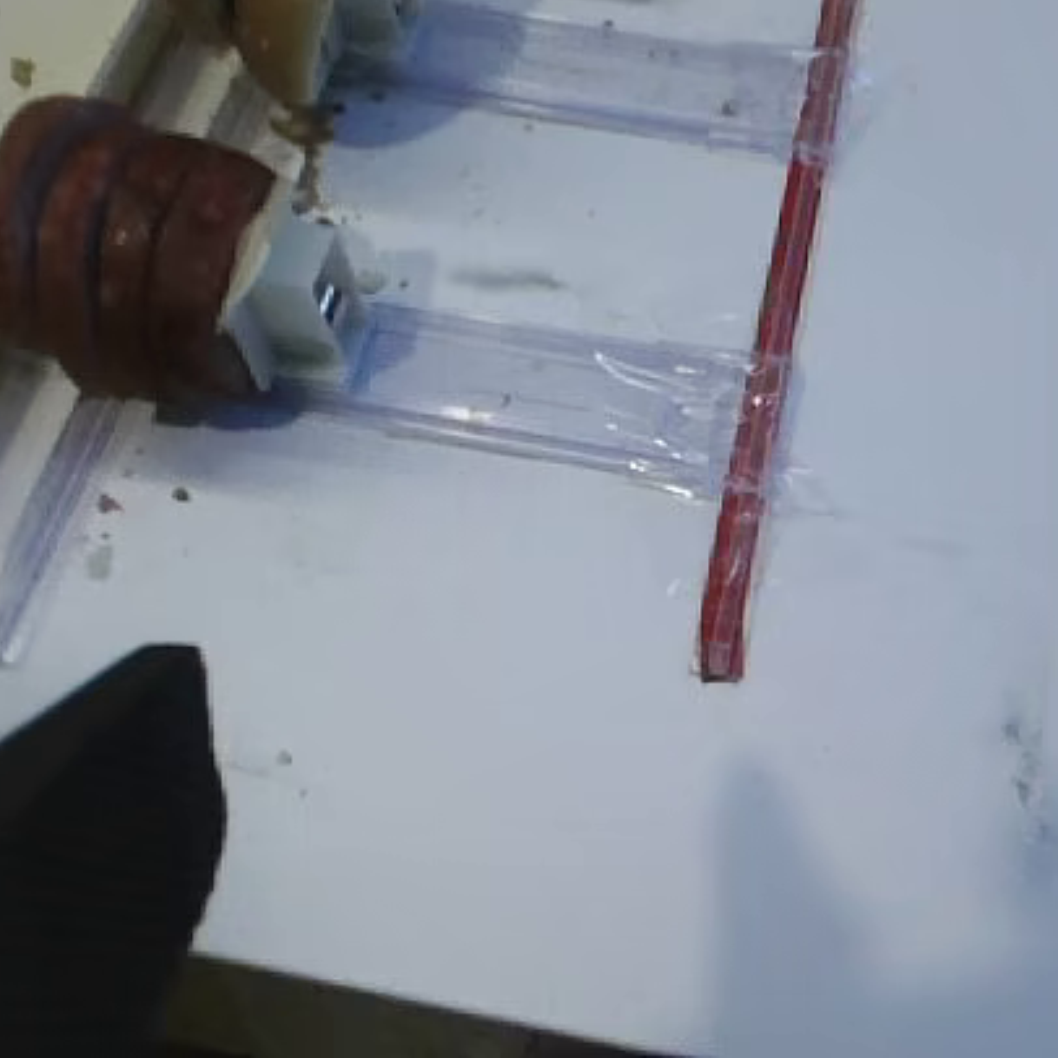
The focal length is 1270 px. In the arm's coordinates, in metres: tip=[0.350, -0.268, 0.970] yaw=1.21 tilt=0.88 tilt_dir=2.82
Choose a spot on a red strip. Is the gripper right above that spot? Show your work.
Red strip: at (723, 655)
Spot straight below the gripper: (708, 938)
Offset right in the image: about 0.004 m
Offset up in the image: about 0.061 m
Image right, in the arm's axes = (cos(yaw), sin(yaw)) = (cos(1.21), sin(1.21)) = (0.353, 0.936)
Image up, in the arm's axes = (-sin(yaw), cos(yaw)) = (-0.936, 0.353)
Move = offset right * image right + offset up * image up = 0.004 * (0.353, 0.936) + 0.061 * (-0.936, 0.353) = (-0.056, 0.025) m
New position = tip + move = (0.350, -0.268) + (-0.056, 0.025) = (0.294, -0.243) m
Distance to move = sqrt((-0.056)^2 + 0.025^2) = 0.061 m
Lined up (within 0.02 m)? 0.061 >= 0.02, so no
